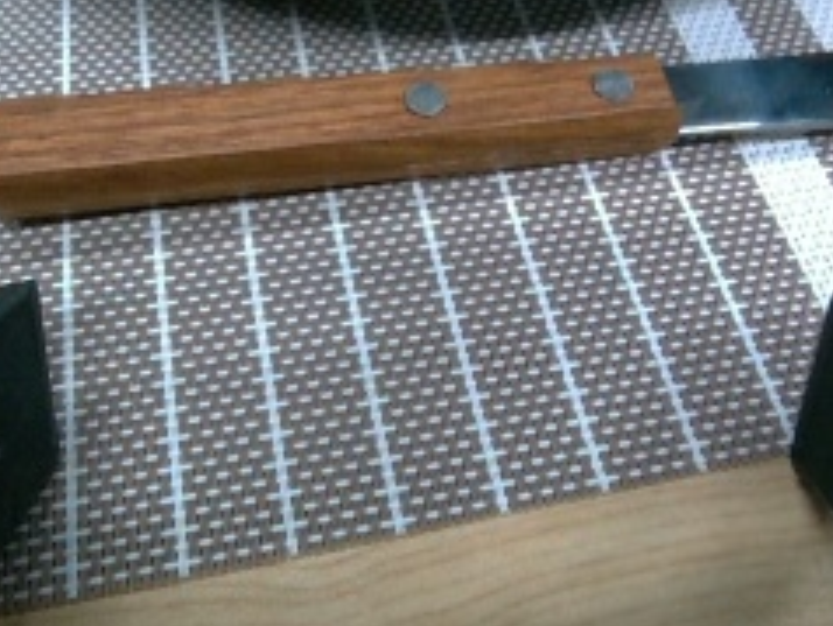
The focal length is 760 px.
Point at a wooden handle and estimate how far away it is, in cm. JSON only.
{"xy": [82, 155], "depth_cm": 9.8}
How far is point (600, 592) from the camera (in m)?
0.086
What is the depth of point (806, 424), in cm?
8.8
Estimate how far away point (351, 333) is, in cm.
10.0
